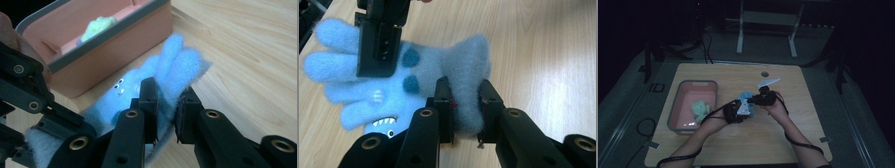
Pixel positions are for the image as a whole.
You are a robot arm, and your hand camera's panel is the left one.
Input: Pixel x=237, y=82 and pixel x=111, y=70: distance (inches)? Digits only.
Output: 8.0
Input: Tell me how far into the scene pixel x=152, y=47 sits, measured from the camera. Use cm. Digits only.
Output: 29.7
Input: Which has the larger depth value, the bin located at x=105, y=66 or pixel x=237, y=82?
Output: bin located at x=105, y=66
